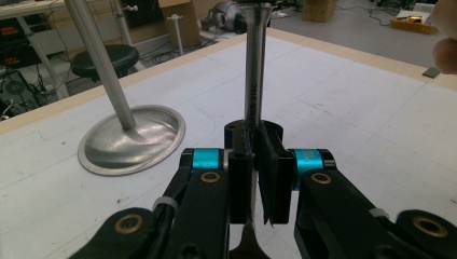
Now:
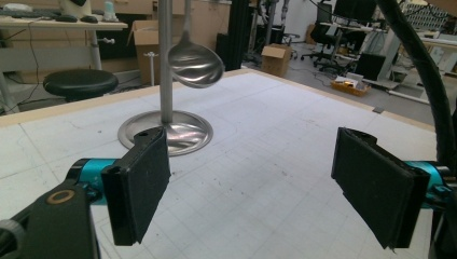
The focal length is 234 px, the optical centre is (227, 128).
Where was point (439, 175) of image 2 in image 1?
on the gripper
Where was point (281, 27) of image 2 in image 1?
out of view
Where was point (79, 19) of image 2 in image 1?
out of view
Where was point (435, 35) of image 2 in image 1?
out of view
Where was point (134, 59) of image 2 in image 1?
[163, 23]
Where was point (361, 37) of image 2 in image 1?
out of view
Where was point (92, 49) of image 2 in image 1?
[118, 19]
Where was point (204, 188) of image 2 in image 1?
hidden
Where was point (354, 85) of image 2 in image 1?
[422, 20]
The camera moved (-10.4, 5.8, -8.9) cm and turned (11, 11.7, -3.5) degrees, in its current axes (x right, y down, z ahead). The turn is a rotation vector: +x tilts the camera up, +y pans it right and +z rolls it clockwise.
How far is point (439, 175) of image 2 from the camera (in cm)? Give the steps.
Same point in image 1: it moves with the camera, so can't triangulate
Estimated depth ~ 7.0 cm
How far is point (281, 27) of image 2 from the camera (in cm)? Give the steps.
Same point in image 1: out of view, so can't triangulate
Estimated depth ~ 381.9 cm
